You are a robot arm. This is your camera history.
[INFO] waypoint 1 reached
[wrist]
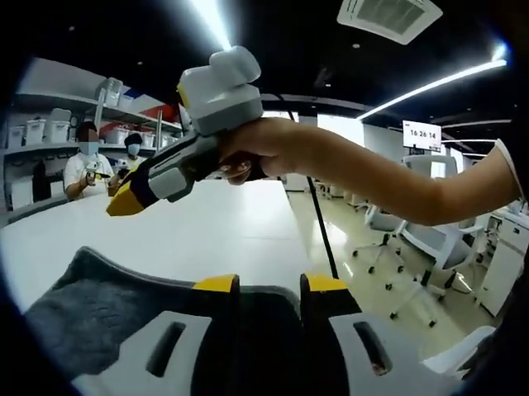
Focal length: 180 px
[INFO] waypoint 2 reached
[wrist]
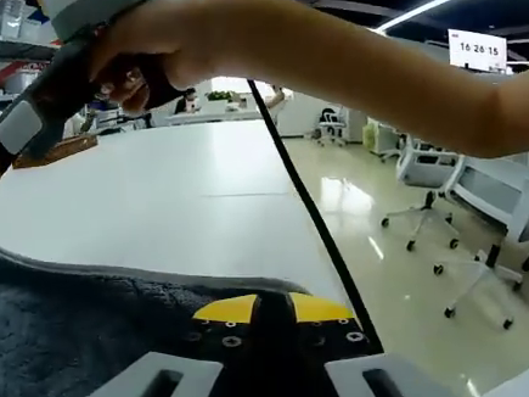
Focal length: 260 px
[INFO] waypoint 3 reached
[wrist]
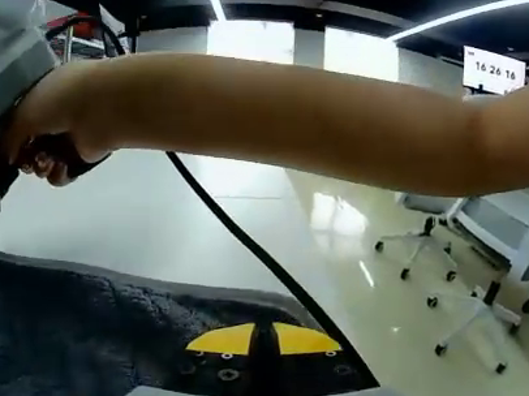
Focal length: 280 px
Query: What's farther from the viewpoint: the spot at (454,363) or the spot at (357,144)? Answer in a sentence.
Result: In this photo, of the spot at (454,363) and the spot at (357,144), the more distant one is the spot at (454,363).
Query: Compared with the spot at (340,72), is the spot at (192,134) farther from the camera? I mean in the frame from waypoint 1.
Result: No.
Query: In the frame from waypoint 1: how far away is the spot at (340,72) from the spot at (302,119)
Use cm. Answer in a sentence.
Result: The 3D distance between the spot at (302,119) and the spot at (340,72) comes to 228 cm.
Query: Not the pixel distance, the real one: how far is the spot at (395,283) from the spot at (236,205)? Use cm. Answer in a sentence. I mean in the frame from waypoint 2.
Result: A straight line from the spot at (395,283) to the spot at (236,205) would be 110 cm long.
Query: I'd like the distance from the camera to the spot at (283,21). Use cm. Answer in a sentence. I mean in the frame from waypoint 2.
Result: Along the camera's viewing axis, the spot at (283,21) is 10 cm out.
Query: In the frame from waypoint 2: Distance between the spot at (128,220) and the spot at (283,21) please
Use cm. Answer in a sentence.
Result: The real-world distance between the spot at (128,220) and the spot at (283,21) is approximately 25 cm.
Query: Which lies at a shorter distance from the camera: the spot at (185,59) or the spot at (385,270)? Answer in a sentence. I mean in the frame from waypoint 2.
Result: For the spot at (185,59) versus the spot at (385,270), closer to the camera is the spot at (185,59).
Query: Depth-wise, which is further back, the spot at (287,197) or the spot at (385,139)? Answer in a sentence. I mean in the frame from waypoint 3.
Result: Between the spot at (385,139) and the spot at (287,197), the one that lies farther from the camera is the spot at (287,197).
